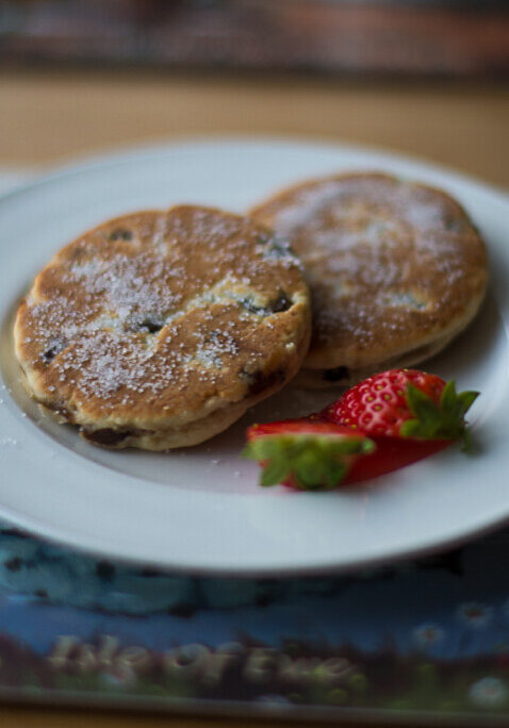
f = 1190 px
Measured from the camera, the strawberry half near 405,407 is 27.1 cm away.
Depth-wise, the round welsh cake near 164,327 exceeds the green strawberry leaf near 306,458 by 3.9 cm.
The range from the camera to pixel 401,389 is 27.3 cm.
